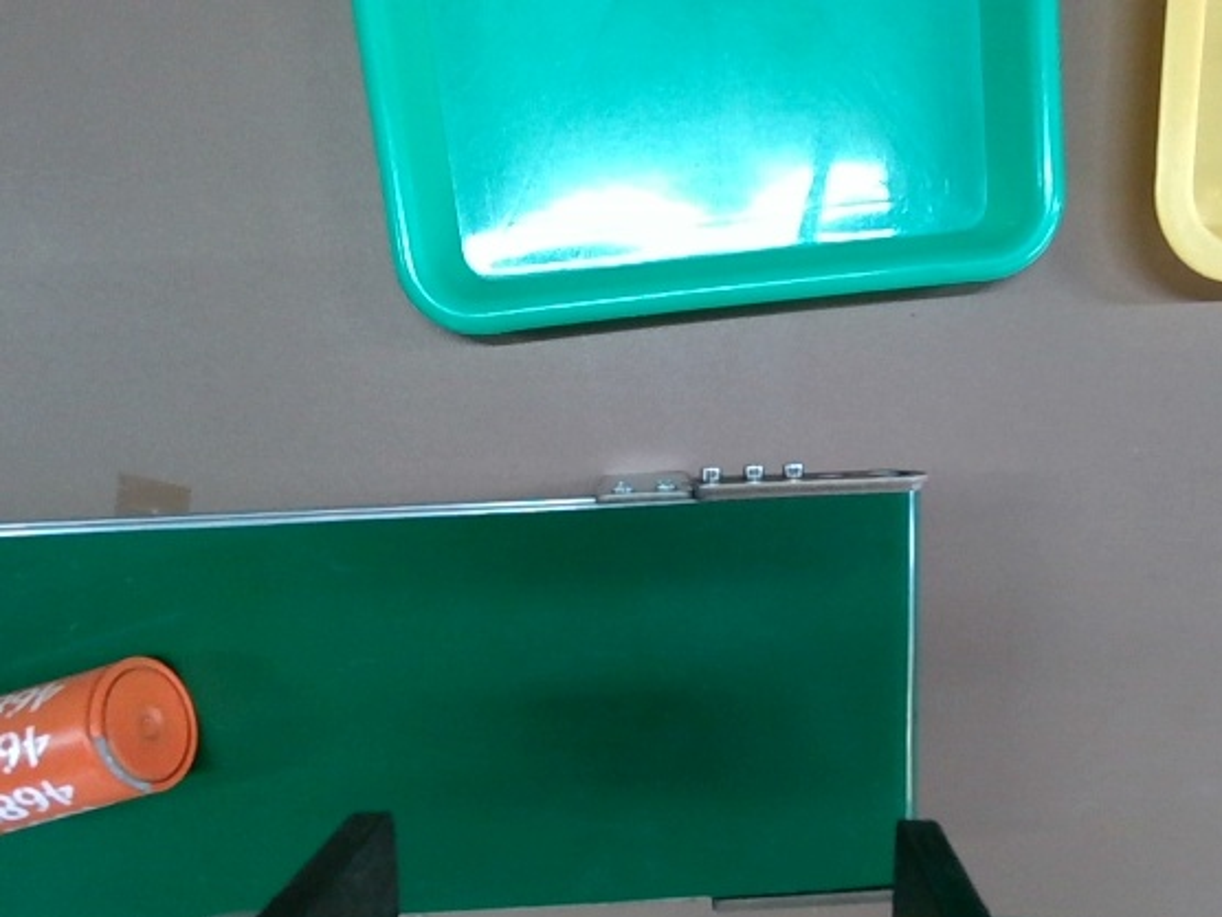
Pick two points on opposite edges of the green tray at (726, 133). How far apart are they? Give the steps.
Real size ≈ 25.4 cm
Edge pixels: (381, 168), (1064, 168)
Size in the image = 1064 - 381 = 683 px
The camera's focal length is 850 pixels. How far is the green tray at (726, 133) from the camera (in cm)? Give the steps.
Distance from the camera = focal length × real size / size in the image = 850 × 25.4 / 683 = 31.6 cm
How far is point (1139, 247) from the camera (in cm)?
34.5
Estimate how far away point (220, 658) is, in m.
0.294
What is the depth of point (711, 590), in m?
0.295
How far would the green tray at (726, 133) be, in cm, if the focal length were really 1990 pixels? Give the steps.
Distance from the camera = focal length × real size / size in the image = 1990 × 25.4 / 683 = 74.0 cm
